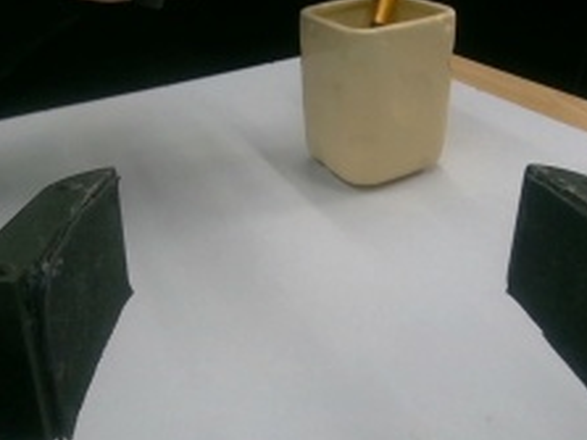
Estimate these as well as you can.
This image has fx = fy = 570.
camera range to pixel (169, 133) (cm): 50.6
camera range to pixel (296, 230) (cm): 36.5
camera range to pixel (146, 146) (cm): 48.7
